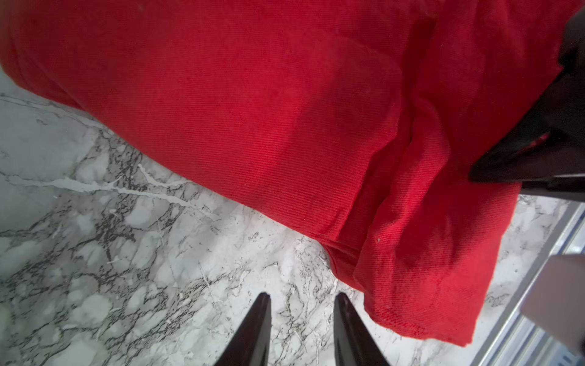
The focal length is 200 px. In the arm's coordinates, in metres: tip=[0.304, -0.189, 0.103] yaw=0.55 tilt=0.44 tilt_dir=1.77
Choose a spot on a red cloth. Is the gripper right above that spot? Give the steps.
Red cloth: pixel (330, 111)
Where the gripper would land: (282, 238)
Offset right in the image ~ 0.035 m
Offset up in the image ~ 0.102 m
Image right, in the arm's axes = (cos(yaw), sin(yaw)) = (cos(0.55), sin(0.55)) = (0.853, 0.523)
Image up, in the arm's axes = (-sin(yaw), cos(yaw)) = (-0.523, 0.853)
Move = offset right * image right + offset up * image up = 0.035 * (0.853, 0.523) + 0.102 * (-0.523, 0.853) = (-0.023, 0.105) m
Goal = tip + move = (0.304, -0.189) + (-0.023, 0.105) = (0.281, -0.084) m
Distance to move = sqrt((-0.023)**2 + 0.105**2) = 0.107 m
Lined up (within 0.02 m)? 0.107 >= 0.02, so no
